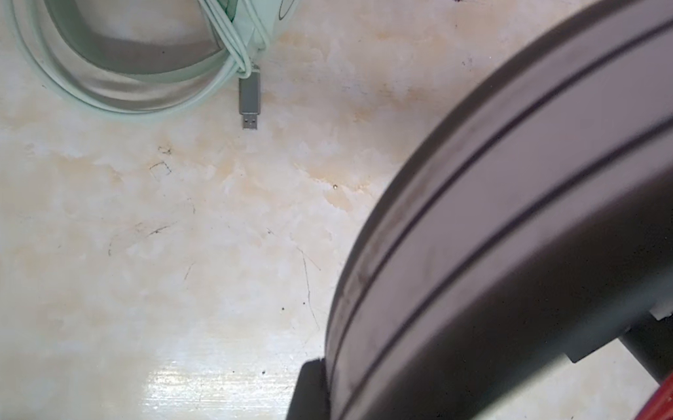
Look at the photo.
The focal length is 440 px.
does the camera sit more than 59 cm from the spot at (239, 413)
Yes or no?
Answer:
no
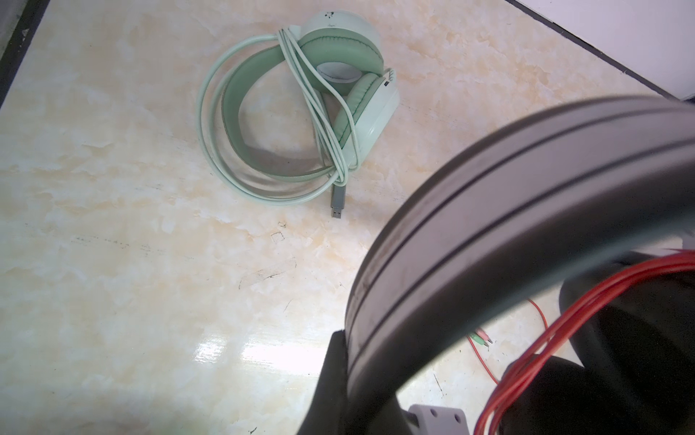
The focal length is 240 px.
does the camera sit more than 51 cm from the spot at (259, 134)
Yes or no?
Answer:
no
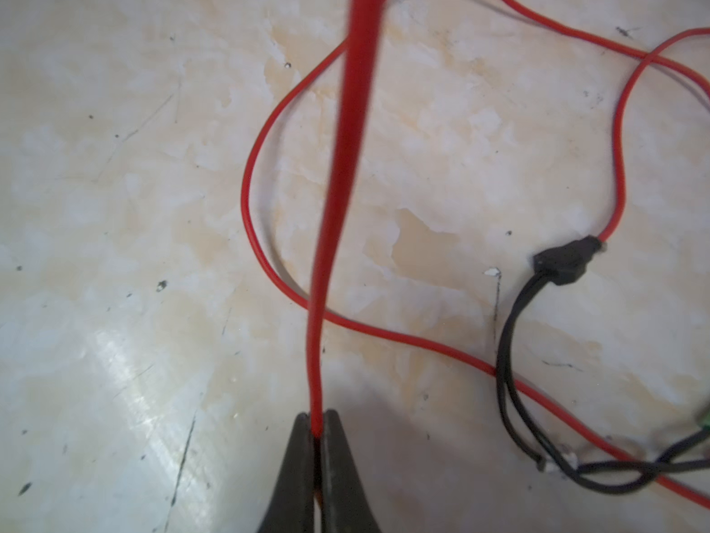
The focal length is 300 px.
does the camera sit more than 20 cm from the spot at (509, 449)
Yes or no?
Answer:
no
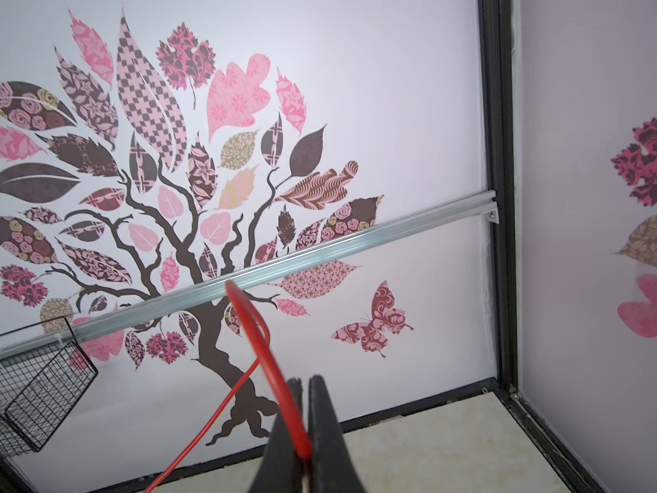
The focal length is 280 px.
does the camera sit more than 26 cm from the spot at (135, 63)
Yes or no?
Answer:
yes
